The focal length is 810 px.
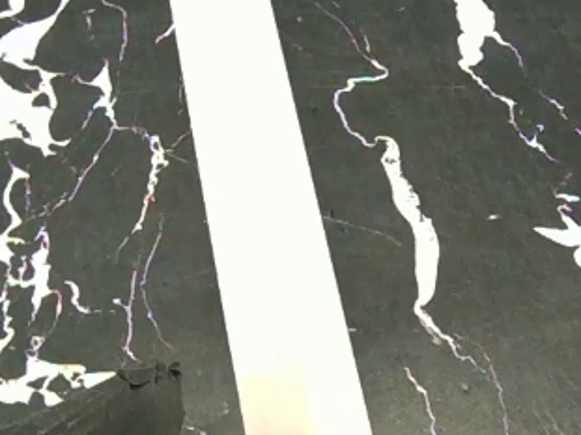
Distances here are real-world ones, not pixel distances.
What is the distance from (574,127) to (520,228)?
35mm

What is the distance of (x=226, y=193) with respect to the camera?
207 millimetres

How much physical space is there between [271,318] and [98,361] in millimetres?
39

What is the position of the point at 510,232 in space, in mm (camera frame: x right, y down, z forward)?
(55, 4, 197)

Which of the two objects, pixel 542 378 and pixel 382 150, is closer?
pixel 542 378

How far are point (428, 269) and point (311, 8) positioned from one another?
86 mm

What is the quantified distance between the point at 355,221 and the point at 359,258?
0.41 inches

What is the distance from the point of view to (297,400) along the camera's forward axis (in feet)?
0.590

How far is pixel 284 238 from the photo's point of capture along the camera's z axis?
0.200 m

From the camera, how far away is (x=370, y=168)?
8.22 inches

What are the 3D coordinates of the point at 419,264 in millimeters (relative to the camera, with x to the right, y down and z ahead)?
(32, 11, 195)

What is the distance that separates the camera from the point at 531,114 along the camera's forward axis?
0.214 metres

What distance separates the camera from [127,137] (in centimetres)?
21.8

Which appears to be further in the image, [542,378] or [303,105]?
[303,105]

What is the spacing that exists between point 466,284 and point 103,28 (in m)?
0.121

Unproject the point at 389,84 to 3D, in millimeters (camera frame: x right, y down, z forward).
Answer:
(27, -36, 221)

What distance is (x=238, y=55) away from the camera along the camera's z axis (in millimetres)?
227

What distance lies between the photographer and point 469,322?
0.613 feet

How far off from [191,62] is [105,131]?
29 mm

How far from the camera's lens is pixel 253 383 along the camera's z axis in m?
0.182
